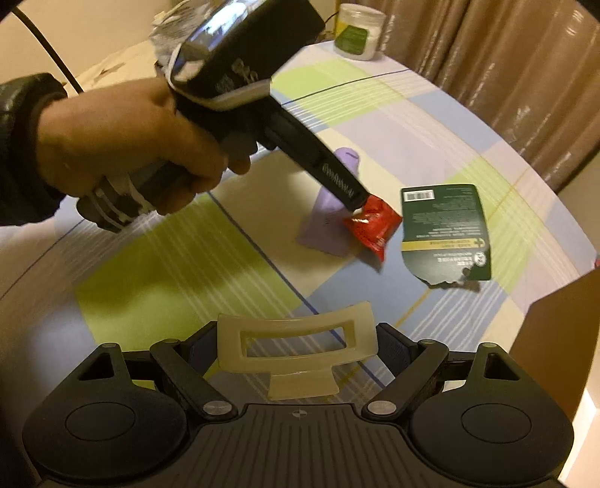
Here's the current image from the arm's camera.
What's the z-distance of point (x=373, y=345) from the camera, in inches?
5.2 inches
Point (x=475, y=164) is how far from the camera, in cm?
33.5 centimeters
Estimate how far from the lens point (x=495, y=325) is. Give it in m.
0.235 meters
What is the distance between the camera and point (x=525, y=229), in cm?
29.7 centimeters
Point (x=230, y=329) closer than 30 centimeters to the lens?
yes
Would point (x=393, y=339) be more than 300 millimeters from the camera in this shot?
no
